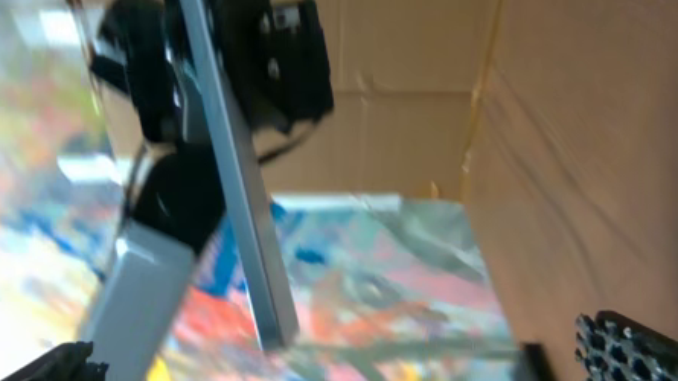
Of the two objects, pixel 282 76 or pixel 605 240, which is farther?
pixel 605 240

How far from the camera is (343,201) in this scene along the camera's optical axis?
898 millimetres

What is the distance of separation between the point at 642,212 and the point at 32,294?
112.9 centimetres

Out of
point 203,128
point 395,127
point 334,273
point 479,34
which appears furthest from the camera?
point 334,273

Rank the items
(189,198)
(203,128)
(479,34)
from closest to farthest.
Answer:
1. (203,128)
2. (189,198)
3. (479,34)

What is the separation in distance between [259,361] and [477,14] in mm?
926

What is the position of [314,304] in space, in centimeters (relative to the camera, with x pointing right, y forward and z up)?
(-5.4, 108.5, -24.8)

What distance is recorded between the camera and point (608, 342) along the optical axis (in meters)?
0.087

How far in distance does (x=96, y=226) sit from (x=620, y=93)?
0.882m

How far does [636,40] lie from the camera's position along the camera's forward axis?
39.4cm

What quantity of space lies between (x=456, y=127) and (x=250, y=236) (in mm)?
682

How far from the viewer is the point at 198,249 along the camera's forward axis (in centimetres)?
31.6

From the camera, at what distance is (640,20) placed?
387 mm

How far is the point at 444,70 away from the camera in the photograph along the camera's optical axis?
2.455ft

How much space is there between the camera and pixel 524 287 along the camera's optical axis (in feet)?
2.005

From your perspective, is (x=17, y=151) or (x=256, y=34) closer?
(x=256, y=34)

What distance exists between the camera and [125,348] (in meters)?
0.329

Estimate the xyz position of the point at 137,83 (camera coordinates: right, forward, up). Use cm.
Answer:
(-10.2, 24.6, 5.5)

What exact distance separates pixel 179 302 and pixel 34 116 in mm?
641

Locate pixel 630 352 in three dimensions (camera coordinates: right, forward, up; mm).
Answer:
(47, 81, -26)

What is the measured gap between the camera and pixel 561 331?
20.49 inches

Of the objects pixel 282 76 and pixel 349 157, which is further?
pixel 349 157

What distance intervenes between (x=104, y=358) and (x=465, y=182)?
65.6cm
